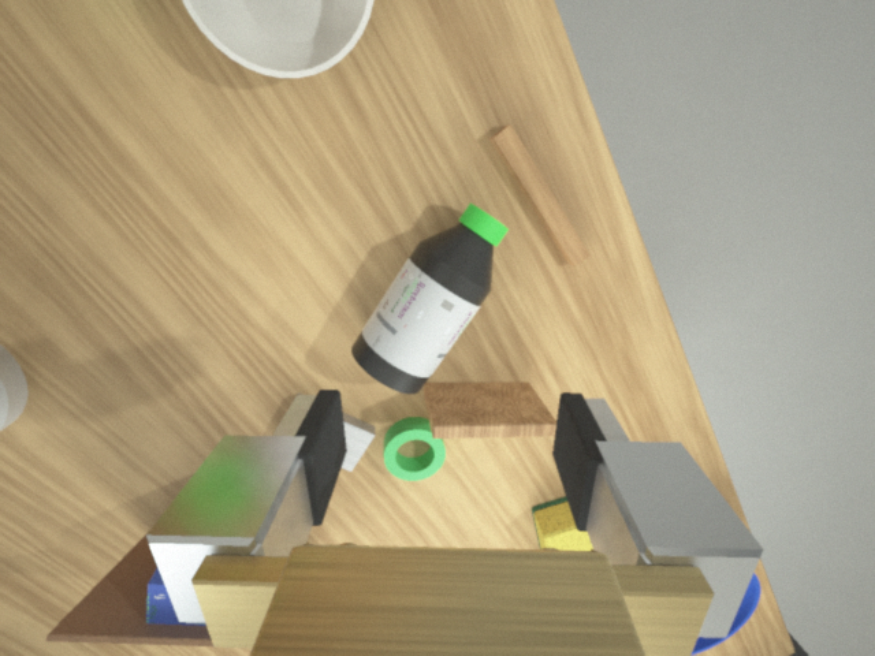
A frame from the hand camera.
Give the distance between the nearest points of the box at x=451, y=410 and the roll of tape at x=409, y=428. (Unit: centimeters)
2

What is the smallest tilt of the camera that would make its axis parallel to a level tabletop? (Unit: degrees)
68

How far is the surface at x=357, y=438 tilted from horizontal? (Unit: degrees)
1

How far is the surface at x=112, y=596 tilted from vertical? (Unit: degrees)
22

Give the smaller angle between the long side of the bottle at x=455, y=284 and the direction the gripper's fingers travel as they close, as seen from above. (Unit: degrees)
56

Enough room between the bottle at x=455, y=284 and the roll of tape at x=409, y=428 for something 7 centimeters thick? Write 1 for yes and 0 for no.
0

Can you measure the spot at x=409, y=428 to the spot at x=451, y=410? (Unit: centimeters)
5

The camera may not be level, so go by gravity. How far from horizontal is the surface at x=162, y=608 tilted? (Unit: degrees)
0

